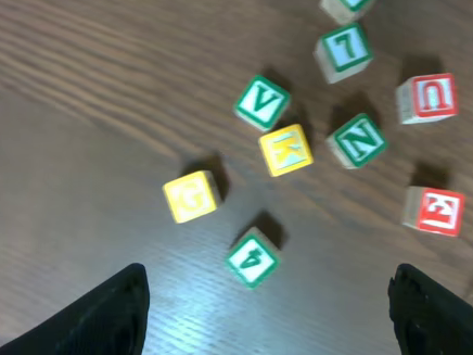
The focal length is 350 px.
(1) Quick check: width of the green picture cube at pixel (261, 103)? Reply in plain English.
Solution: A gripper closing on the green picture cube at pixel (261, 103) needs an opening of about 0.03 m.
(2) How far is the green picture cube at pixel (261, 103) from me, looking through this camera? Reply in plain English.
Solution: The green picture cube at pixel (261, 103) sits 0.25 m from the camera.
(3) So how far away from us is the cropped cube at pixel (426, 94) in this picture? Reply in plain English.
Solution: Seen from the camera, the cropped cube at pixel (426, 94) lies at a depth of 0.25 m.
